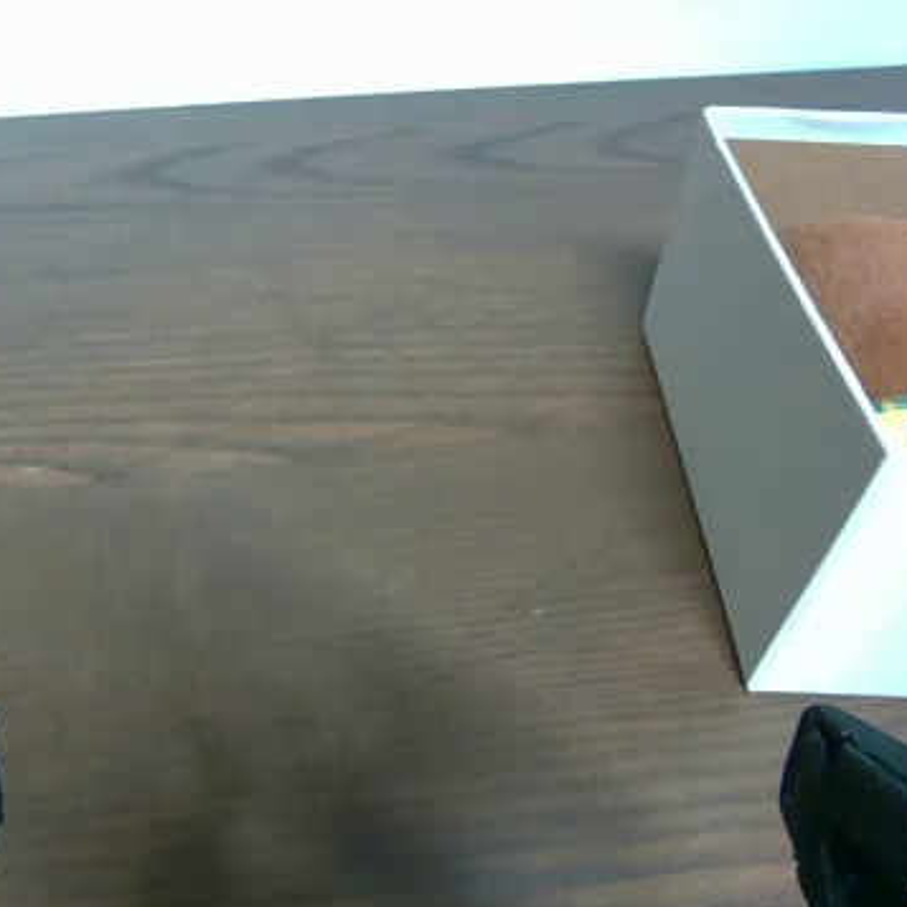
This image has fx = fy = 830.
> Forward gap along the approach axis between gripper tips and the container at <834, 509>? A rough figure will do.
about 10 cm
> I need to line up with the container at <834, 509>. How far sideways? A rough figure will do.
11 cm to the right
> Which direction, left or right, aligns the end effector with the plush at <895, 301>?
right
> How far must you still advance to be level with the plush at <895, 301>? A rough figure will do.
about 18 cm
